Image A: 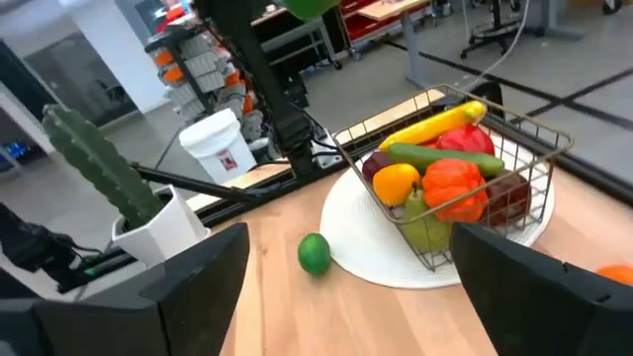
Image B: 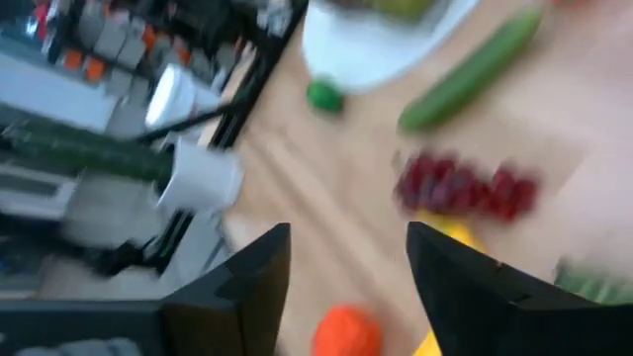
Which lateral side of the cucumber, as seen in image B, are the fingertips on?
left
